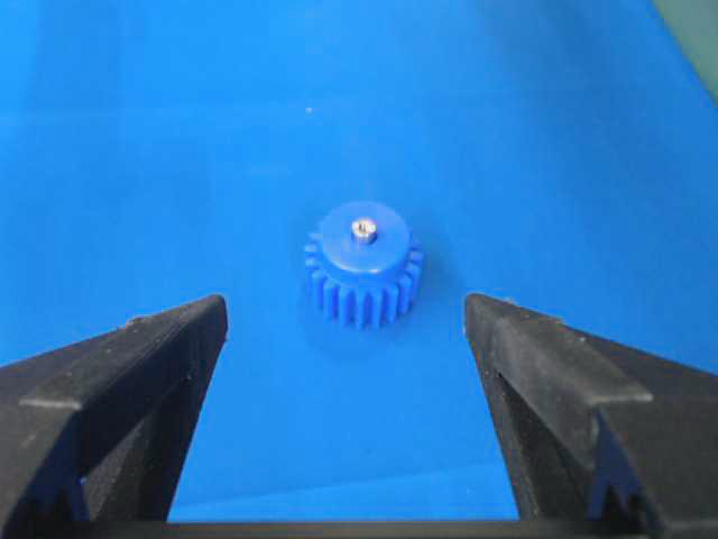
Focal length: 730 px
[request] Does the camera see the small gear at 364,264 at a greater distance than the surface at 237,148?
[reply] No
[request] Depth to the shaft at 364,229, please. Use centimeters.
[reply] About 38.5 centimeters
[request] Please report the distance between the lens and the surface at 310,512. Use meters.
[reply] About 0.346 meters
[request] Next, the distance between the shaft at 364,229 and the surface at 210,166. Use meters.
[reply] About 0.143 meters
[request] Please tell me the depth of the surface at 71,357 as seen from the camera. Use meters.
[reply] About 0.109 meters
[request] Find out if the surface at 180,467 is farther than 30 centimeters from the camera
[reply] No
